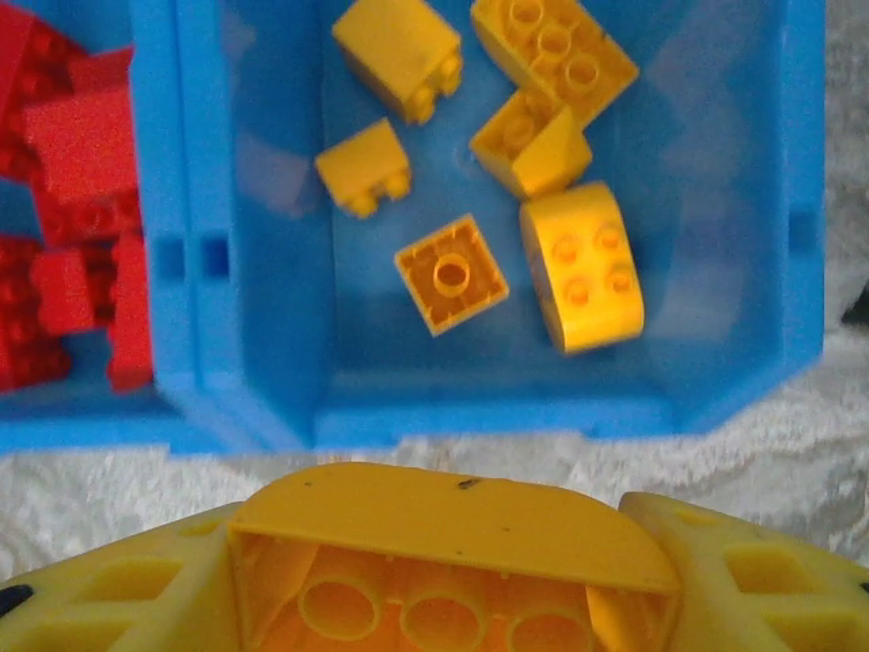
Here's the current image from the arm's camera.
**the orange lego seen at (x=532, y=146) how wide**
1.7 in

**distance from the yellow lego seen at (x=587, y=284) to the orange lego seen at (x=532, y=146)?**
2.2 in

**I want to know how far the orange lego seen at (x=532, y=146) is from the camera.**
7.9 in

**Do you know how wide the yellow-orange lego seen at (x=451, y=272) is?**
1.3 in

